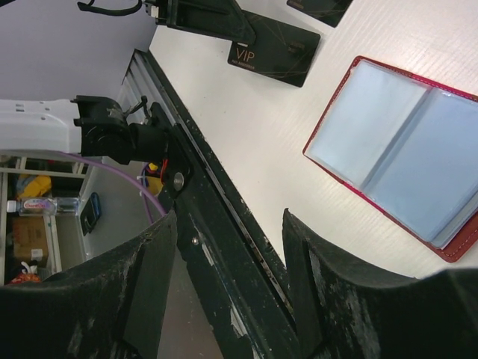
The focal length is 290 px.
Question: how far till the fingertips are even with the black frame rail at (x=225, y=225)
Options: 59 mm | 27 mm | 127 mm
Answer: 127 mm

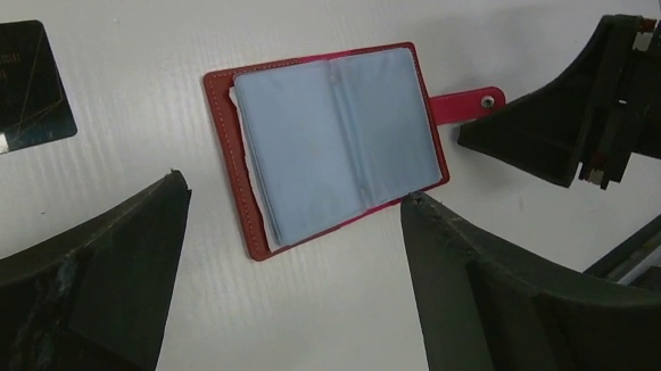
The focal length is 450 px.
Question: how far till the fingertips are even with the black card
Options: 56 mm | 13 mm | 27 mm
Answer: 56 mm

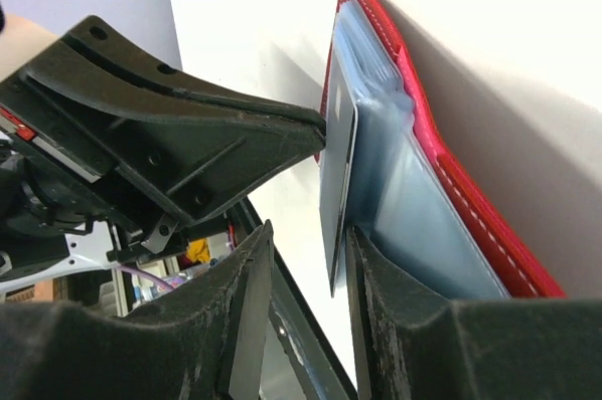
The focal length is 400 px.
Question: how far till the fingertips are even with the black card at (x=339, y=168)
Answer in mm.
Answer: 12 mm

